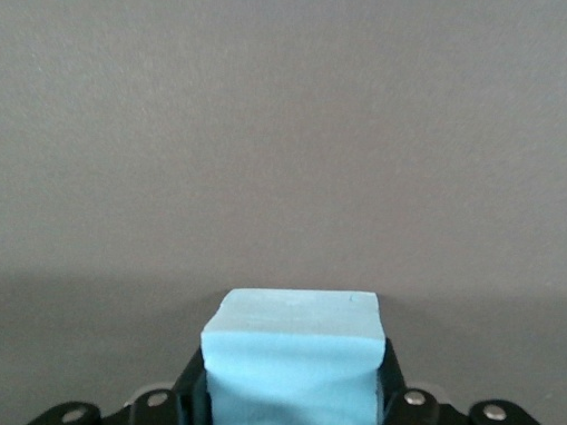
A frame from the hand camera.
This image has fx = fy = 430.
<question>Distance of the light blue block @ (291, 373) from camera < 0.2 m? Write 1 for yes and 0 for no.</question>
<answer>1</answer>
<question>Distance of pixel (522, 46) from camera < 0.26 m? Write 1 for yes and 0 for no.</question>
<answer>1</answer>
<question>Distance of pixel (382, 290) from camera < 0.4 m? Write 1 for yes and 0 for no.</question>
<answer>1</answer>
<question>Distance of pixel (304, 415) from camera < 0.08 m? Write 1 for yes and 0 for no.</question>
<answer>0</answer>
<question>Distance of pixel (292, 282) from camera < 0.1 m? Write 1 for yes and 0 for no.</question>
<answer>0</answer>
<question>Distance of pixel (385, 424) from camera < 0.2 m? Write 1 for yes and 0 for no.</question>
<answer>1</answer>
